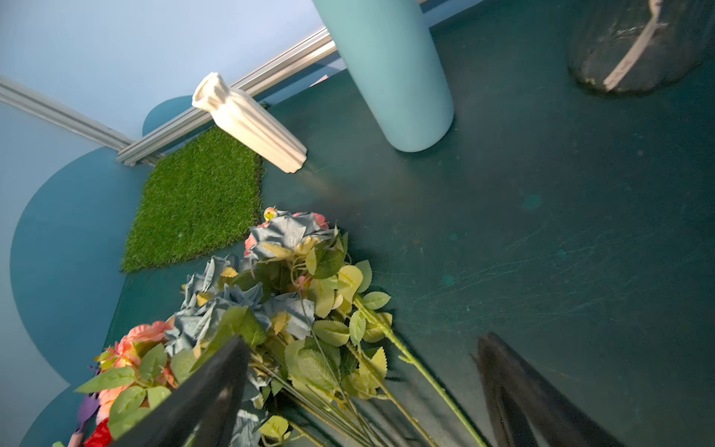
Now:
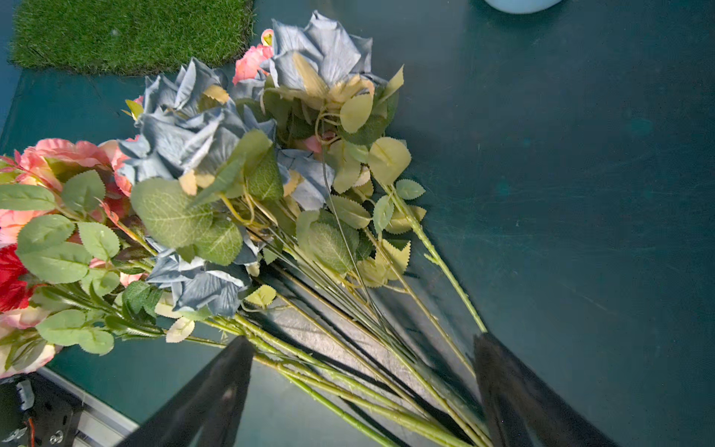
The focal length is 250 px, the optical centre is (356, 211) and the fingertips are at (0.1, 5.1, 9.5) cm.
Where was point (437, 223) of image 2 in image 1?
[405, 323]
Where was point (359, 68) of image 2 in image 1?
[311, 230]
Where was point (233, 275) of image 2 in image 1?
[249, 412]
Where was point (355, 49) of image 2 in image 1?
[300, 225]
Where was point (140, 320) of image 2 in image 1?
out of view
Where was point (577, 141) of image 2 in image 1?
[491, 226]
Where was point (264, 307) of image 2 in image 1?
[281, 439]
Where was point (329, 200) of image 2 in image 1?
[312, 327]
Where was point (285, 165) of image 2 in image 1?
[274, 310]
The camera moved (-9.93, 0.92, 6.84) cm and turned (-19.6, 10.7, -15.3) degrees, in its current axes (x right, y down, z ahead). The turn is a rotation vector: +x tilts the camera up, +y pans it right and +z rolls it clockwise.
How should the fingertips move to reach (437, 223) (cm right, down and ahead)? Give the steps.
Match in image 1: (405, 323)
Lens distortion: small
Corrected for the turn = (405, 323) rotated by (19.6, -10.7, 15.3) degrees = (338, 233)
Disparity in x = 338 − 437 = -99 px
Pixels from centre = 338 − 356 = -18 px
Depth = (focal length × move right − pixels from centre × move ahead) / disparity = (250 × (-9.93) − (-18) × 6.84) / (-99) = (-2482.5 − (-123.12)) / (-99) = -2359.38 / (-99) = 23.8 cm
Right of the camera = (x − centre x) × depth / focal length = (437 − 356) × 23.8 / 250 = 7.7 cm
Down from the camera = (y − centre y) × depth / focal length = (223 − 211) × 23.8 / 250 = 1.1 cm
Offset = (right, down, depth) − fingertips = (7.7, 1.1, 23.8) − (0.1, 5.1, 9.5) = (7.6, -4.0, 14.3) cm
Between the fingers? no
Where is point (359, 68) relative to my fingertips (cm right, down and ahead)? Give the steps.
Match in image 1: (311, 230)
Lens distortion: small
Corrected for the turn = (311, 230) rotated by (19.6, -10.7, 15.3) degrees = (266, 121)
Disparity in x = 266 − 359 = -93 px
Pixels from centre = 266 − 356 = -90 px
Depth = (focal length × move right − pixels from centre × move ahead) / disparity = (250 × (-9.93) − (-90) × 6.84) / (-93) = (-2482.5 − (-615.6)) / (-93) = -1866.9 / (-93) = 20.1 cm
Right of the camera ≈ 0.2 cm
Down from the camera ≈ -10.7 cm
Offset = (right, down, depth) − fingertips = (0.2, -10.7, 20.1) − (0.1, 5.1, 9.5) = (0.1, -15.8, 10.6) cm
Between the fingers? no
